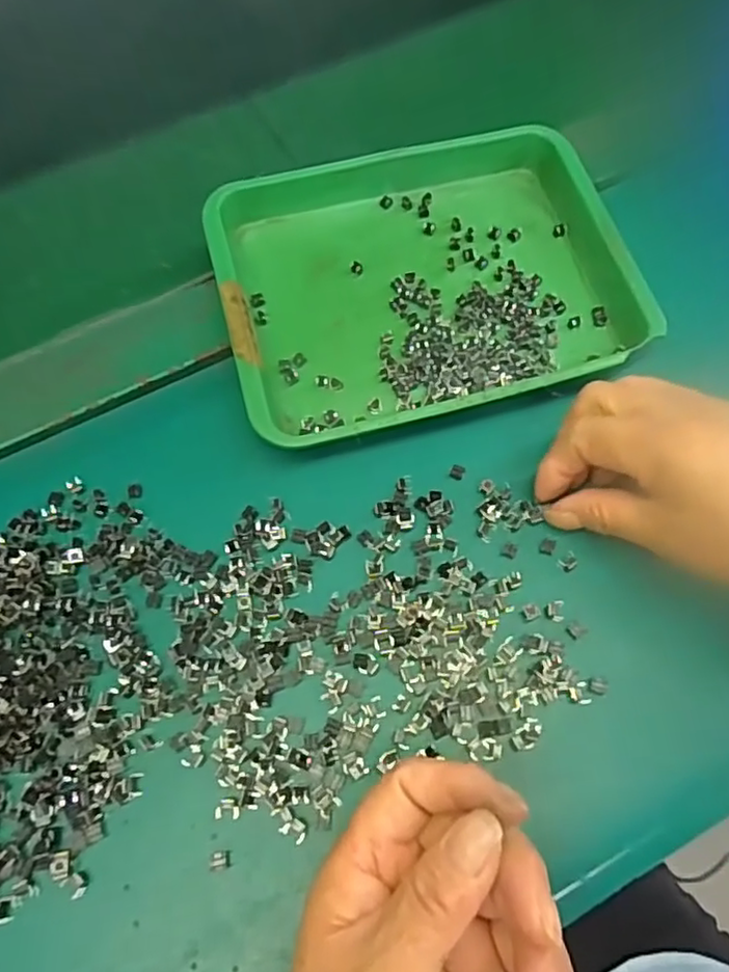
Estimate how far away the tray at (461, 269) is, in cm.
35.8
